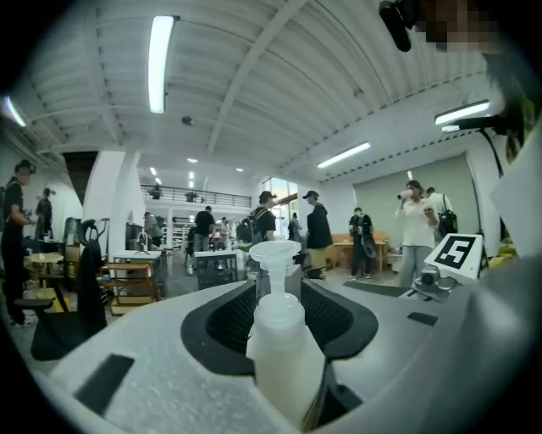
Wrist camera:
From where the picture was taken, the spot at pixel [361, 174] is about 11.3 feet away.
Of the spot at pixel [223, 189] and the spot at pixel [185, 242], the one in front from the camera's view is the spot at pixel [185, 242].
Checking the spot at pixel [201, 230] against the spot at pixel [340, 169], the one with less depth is the spot at pixel [201, 230].
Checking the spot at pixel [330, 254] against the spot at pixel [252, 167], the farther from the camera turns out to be the spot at pixel [330, 254].
